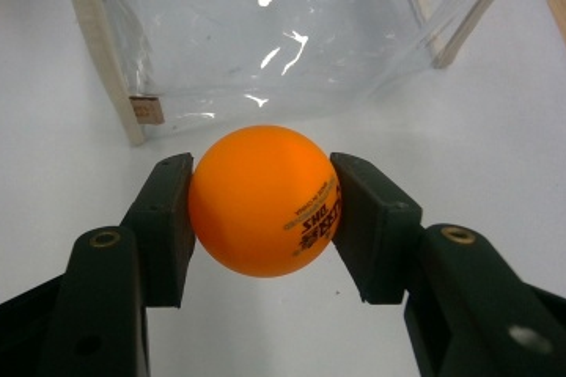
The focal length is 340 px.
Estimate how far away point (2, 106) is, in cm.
27.4
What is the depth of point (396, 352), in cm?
22.4
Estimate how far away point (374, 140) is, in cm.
25.0
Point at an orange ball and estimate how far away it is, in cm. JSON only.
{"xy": [264, 201], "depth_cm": 8.5}
